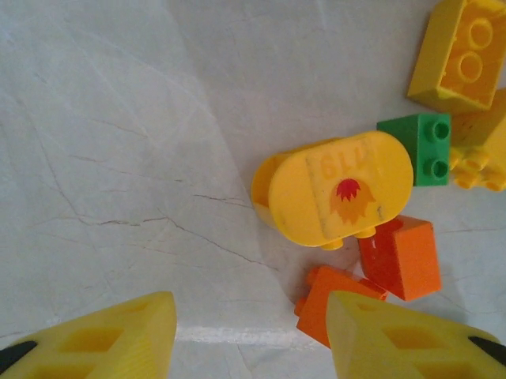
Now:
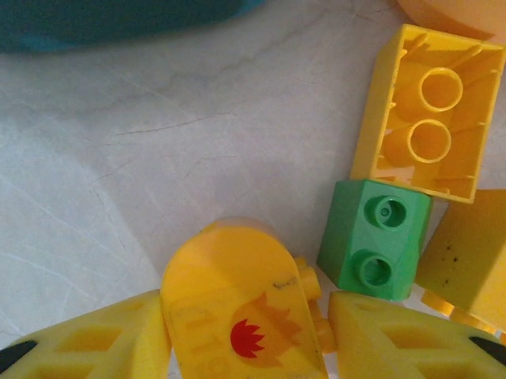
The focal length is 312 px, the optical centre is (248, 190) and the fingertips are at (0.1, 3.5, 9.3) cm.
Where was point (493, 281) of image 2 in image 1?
[496, 135]
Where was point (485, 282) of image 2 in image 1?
[490, 135]
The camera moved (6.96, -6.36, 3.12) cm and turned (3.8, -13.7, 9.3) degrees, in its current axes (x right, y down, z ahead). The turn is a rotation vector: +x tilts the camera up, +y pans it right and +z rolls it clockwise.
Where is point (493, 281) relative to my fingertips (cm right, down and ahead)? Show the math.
Match in image 1: (496, 135)
Lens distortion: small
With the camera's turn undone = (496, 135) rotated by (-3.8, 13.7, -9.3) degrees = (628, 88)
Shift in y = 88 - 281 = -193 px
Pixels from centre = 88 - 190 = -102 px
Depth = (focal length × move down - pixels from centre × move ahead) / shift = (312 × (-6.36) - (-102) × 3.12) / (-193) = (-1984.32 - (-318.24)) / (-193) = -1666.08 / (-193) = 8.6 cm
Right of the camera ≈ 6.9 cm
Down from the camera ≈ 2.6 cm
Offset = (right, down, depth) - fingertips = (6.9, 2.6, 8.6) - (0.1, 3.5, 9.3) = (6.8, -0.9, -0.7) cm
Would closing now pinch that exact spot? no
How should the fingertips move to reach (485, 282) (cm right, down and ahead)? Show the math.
Match in image 1: (490, 135)
Lens distortion: small
With the camera's turn undone = (490, 135) rotated by (-3.8, 13.7, -9.3) degrees = (619, 90)
Shift in y = 90 - 282 = -192 px
Pixels from centre = 90 - 190 = -100 px
Depth = (focal length × move down - pixels from centre × move ahead) / shift = (312 × (-6.36) - (-100) × 3.12) / (-192) = (-1984.32 - (-312)) / (-192) = -1672.32 / (-192) = 8.7 cm
Right of the camera = (x - centre x) × depth / focal length = (485 - 248) × 8.7 / 312 = 6.6 cm
Down from the camera = (y - centre y) × depth / focal length = (282 - 190) × 8.7 / 312 = 2.6 cm
Offset = (right, down, depth) - fingertips = (6.6, 2.6, 8.7) - (0.1, 3.5, 9.3) = (6.5, -0.9, -0.6) cm
Would closing now pinch that exact spot? no
